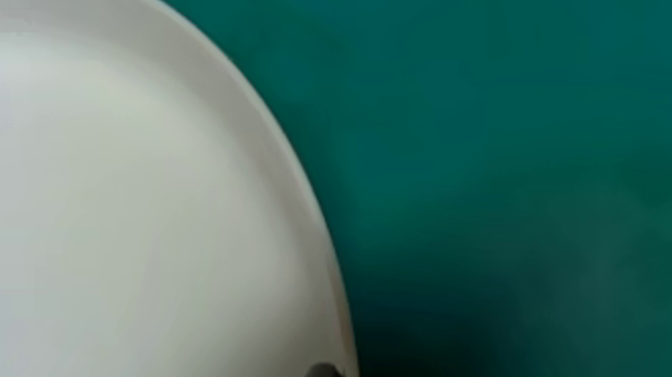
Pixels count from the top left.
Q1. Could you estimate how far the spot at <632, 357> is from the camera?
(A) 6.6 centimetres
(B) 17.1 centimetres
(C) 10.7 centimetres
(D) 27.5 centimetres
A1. C

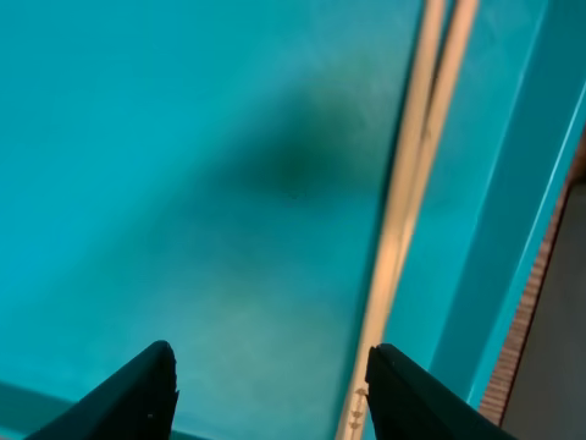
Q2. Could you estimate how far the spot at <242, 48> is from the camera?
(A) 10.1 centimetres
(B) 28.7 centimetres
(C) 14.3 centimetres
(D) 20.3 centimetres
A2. C

